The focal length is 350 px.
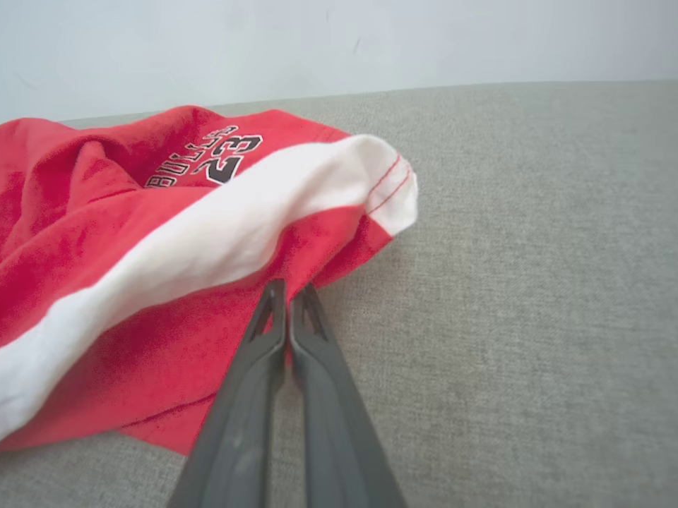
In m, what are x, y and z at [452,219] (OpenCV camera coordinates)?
(0.054, -0.016, 0.171)

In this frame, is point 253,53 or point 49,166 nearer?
point 49,166

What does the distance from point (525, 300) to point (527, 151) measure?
0.361 feet

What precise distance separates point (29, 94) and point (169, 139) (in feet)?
2.118

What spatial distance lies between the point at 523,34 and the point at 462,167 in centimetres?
33.2

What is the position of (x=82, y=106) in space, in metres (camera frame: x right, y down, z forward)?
(-0.453, -0.266, 0.576)

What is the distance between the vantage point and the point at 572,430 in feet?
0.339

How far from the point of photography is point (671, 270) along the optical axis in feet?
0.455

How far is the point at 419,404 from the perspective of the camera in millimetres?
112

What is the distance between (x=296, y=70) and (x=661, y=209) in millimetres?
449

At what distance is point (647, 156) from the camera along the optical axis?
7.63 inches

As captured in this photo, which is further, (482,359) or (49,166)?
(49,166)

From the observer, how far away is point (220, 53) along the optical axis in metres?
0.488

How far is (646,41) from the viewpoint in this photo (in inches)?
15.94

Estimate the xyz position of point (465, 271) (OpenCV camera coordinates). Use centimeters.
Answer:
(5.2, 0.8, 14.7)

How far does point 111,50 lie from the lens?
1.665 feet

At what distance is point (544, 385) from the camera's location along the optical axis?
11.3 centimetres

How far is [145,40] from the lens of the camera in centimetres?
49.1

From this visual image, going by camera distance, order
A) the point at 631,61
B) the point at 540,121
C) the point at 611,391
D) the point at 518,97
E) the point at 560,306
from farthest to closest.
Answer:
the point at 631,61 → the point at 518,97 → the point at 540,121 → the point at 560,306 → the point at 611,391

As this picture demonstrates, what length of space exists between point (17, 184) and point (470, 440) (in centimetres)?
24.6

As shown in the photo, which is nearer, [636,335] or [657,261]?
[636,335]

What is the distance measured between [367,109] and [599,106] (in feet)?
0.509

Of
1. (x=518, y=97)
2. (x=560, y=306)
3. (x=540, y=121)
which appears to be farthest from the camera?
(x=518, y=97)
